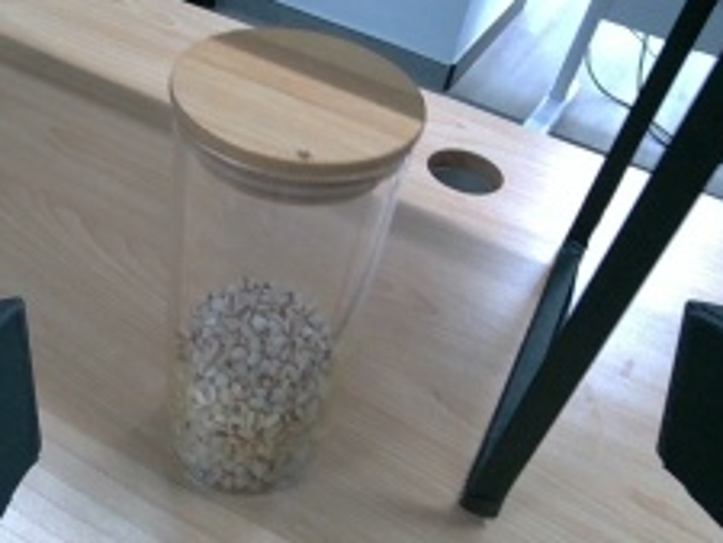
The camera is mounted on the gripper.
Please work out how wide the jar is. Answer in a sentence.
My estimate is 2.3 in.
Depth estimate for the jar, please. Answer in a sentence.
That's 6.9 in.
